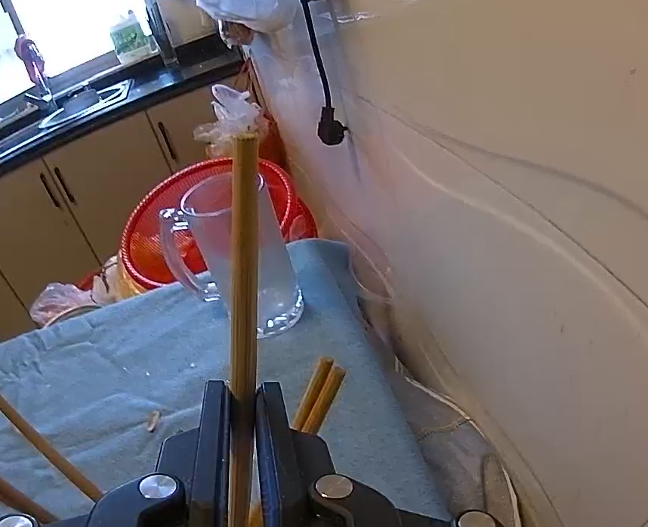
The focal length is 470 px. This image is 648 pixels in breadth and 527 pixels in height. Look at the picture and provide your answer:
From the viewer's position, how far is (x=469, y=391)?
51.3 centimetres

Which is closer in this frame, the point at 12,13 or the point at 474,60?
the point at 474,60

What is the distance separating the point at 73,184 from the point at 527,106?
1.43 meters

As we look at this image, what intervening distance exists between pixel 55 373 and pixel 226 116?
838 mm

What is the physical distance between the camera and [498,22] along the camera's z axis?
0.24 meters

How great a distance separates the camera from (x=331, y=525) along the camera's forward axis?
74 millimetres

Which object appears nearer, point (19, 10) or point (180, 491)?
point (180, 491)

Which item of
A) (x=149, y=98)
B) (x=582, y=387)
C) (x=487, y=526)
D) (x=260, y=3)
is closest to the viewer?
(x=487, y=526)

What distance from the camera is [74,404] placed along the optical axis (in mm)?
426

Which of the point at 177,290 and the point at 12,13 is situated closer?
the point at 177,290

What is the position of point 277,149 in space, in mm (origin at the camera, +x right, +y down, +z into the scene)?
(-124, -320, 1270)

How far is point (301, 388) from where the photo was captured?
40.4 cm

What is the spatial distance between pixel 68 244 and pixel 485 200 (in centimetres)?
146.9

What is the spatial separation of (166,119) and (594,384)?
135.3cm

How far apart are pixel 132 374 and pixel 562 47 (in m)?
0.47

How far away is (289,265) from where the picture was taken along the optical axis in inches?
17.81

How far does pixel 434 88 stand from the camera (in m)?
0.36

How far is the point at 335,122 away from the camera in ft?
2.00

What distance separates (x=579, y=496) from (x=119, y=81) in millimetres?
1922

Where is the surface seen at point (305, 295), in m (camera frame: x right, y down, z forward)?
(-0.020, 0.035, 0.506)

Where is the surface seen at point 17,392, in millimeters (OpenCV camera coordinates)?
(-360, 157, 450)

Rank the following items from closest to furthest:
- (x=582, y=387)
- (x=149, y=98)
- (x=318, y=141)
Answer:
(x=582, y=387) → (x=318, y=141) → (x=149, y=98)

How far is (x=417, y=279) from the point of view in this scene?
58.4cm
